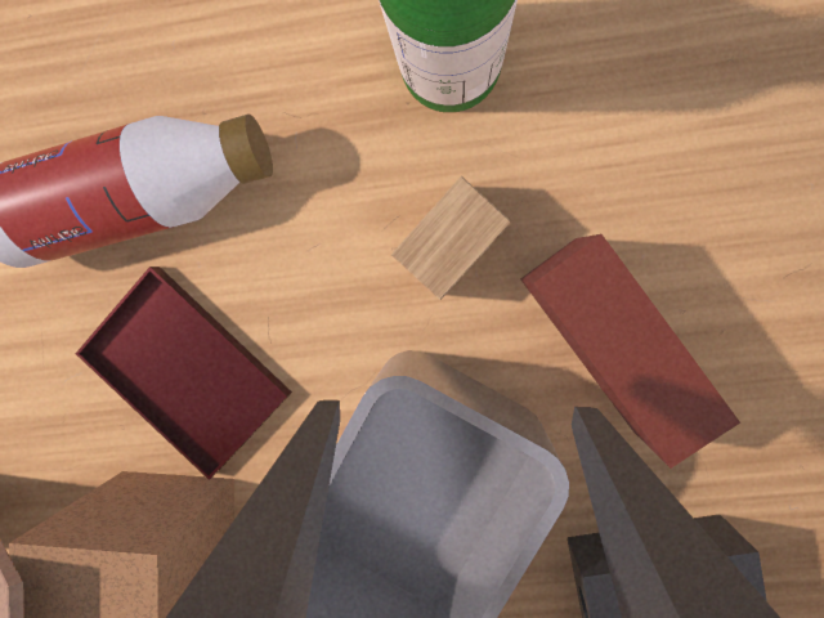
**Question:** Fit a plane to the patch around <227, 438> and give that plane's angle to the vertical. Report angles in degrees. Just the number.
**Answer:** 90

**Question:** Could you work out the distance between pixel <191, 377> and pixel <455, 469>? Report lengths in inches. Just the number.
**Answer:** 6.0

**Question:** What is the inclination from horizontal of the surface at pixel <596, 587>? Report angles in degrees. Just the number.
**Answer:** 0

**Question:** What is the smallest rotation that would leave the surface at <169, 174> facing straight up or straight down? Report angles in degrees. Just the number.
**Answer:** 31

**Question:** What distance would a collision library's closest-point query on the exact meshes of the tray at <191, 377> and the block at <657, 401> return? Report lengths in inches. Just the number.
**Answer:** 5.4

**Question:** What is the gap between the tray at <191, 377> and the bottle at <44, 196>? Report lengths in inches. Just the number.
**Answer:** 0.7

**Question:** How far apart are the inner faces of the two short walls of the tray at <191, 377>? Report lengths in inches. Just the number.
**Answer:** 3.8

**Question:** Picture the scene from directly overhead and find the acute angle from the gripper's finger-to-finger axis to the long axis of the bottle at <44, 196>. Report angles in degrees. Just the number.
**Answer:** 16

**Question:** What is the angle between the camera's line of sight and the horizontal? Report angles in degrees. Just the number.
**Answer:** 83

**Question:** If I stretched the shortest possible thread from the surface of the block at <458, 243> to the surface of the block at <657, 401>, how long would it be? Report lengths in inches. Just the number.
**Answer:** 0.9

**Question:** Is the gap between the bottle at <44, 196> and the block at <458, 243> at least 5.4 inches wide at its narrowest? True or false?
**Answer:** false

